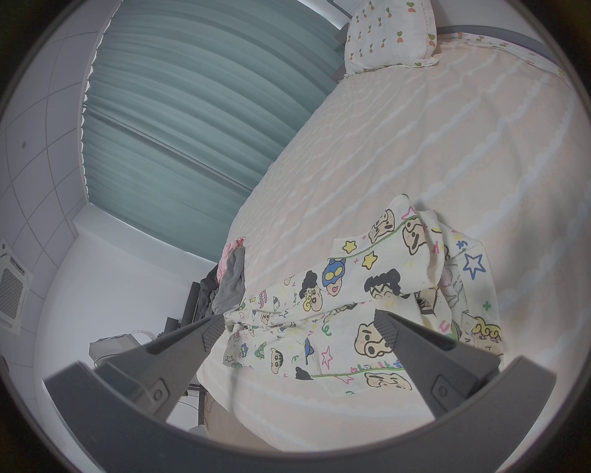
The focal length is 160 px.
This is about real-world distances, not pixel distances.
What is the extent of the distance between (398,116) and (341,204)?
242 millimetres

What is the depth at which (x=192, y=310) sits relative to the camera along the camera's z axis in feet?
6.540

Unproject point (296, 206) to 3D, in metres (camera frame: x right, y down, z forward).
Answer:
(0.004, -0.091, 0.474)

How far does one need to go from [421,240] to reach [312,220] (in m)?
0.268

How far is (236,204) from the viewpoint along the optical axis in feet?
5.851

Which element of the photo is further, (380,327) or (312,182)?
(312,182)

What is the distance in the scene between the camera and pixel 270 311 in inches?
13.87

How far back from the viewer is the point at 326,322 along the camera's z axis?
196mm

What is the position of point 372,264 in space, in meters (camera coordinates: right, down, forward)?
(0.092, 0.032, 0.175)

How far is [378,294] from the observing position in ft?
0.495

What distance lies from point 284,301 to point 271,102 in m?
1.459

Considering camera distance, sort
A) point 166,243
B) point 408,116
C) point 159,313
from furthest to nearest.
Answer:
point 166,243
point 159,313
point 408,116

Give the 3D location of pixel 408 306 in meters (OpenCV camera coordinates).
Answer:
(0.106, 0.065, 0.123)

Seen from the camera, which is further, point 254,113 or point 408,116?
point 254,113

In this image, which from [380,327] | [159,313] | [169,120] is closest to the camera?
[380,327]

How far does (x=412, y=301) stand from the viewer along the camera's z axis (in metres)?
0.122

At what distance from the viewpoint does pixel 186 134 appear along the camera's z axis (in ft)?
3.790

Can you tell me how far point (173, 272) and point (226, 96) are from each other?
2.459 m

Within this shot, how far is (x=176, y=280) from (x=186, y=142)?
2.002 m

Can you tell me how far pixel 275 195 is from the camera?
0.732 m

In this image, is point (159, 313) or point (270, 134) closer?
point (270, 134)

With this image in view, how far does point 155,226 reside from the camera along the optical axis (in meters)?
1.902

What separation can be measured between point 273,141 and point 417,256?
59.89 inches
